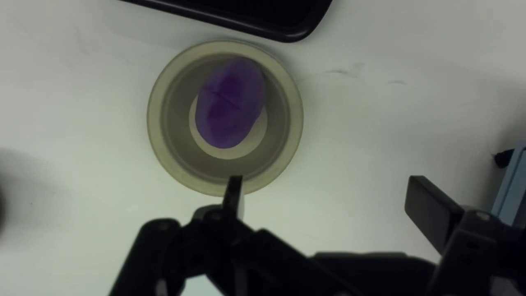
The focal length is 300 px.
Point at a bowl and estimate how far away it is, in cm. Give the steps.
Position in the image: (294, 123)
Edge pixels: (147, 124), (303, 111)
Apparent size = sqrt((303 - 147)**2 + (124 - 111)**2) = 157 px
Real size ~ 15.7 cm
Depth = focal length * real size / apparent size = 300 * 15.7 / 157 = 30.0 cm
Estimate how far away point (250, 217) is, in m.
0.355
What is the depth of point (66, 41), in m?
0.327
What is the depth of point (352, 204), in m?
0.361
